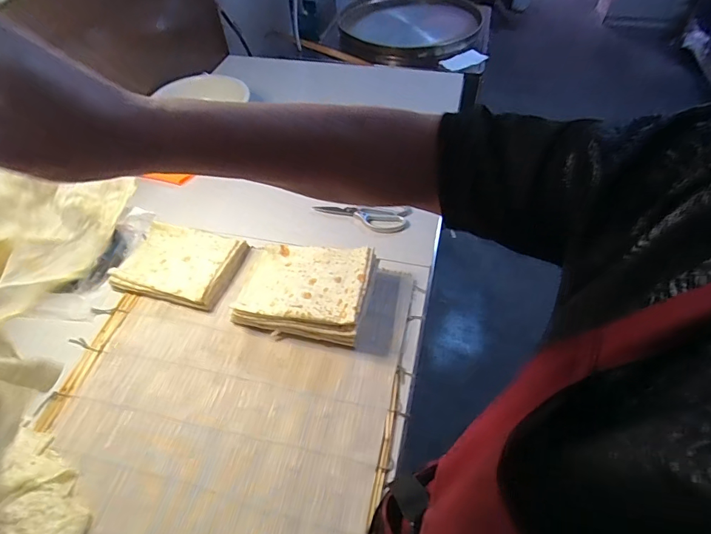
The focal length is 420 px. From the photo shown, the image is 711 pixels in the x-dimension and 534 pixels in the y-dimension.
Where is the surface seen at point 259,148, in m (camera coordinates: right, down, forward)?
(-0.064, -0.079, 0.279)

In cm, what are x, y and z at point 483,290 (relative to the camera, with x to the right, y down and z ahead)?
(57.1, 10.7, 186.2)

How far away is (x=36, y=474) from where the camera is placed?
1.883 ft

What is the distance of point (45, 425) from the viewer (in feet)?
2.107

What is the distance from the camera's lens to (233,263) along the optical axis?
814 millimetres

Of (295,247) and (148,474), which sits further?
(295,247)

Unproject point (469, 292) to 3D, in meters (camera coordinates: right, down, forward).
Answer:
(0.511, 0.116, 1.872)

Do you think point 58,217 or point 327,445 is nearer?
point 58,217

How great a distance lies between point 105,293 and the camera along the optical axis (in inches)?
32.14

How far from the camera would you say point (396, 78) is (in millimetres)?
1477

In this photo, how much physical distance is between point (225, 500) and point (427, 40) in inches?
69.18

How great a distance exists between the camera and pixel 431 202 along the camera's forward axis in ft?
1.185

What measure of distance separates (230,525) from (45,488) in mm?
262

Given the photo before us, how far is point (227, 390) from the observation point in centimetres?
67.3

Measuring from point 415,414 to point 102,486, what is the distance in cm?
107.9

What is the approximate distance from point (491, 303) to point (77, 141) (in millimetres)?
1779

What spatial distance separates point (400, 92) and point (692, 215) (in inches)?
57.85

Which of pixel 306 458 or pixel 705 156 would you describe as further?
pixel 306 458

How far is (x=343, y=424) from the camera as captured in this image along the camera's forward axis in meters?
0.630

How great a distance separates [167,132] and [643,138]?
0.932 ft

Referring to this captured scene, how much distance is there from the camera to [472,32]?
1.798 m

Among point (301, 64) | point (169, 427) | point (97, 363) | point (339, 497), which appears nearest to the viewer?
point (339, 497)

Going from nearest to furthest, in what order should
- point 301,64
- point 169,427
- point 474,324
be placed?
point 169,427 < point 301,64 < point 474,324
